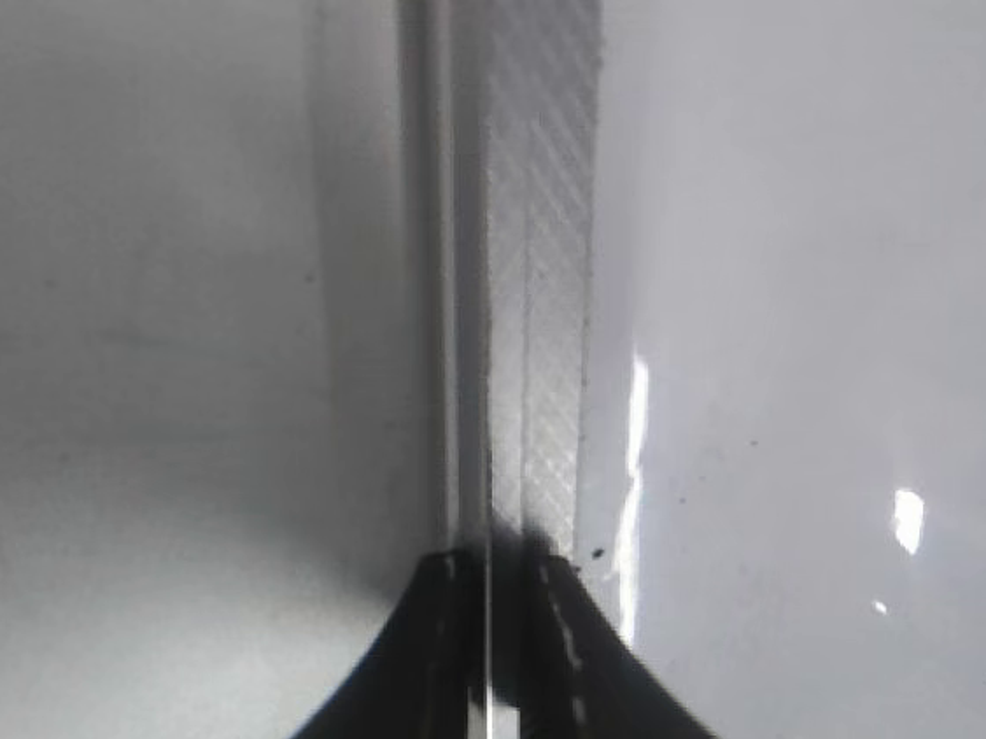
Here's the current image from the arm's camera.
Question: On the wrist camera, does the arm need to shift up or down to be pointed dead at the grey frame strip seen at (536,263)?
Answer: Up.

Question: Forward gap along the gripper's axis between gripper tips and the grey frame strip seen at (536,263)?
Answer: Approx. 0.006 m.

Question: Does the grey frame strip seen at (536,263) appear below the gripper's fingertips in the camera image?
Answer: No.

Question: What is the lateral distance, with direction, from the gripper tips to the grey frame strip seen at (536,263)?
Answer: 0.006 m right.

